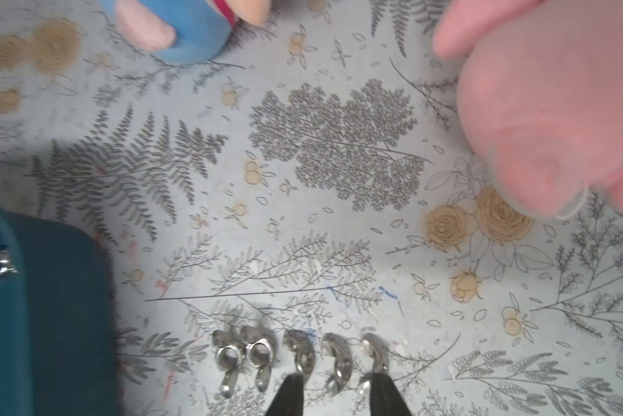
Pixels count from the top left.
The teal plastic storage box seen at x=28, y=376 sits 15.8 cm from the gripper's fingertips.
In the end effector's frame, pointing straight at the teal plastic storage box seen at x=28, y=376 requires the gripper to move down.
